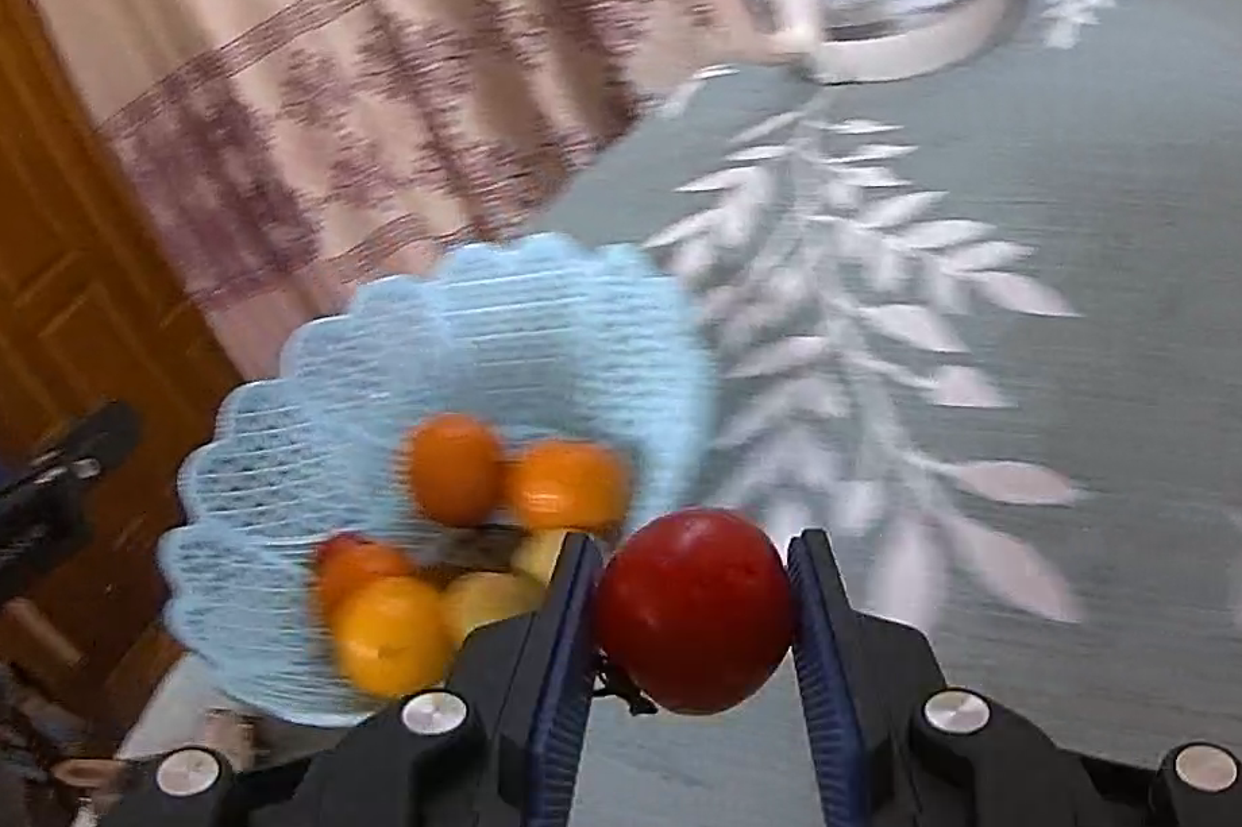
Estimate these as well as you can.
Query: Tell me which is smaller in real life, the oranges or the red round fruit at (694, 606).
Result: The red round fruit.
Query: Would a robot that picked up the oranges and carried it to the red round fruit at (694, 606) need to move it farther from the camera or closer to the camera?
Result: Closer.
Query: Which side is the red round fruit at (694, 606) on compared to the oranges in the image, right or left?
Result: Right.
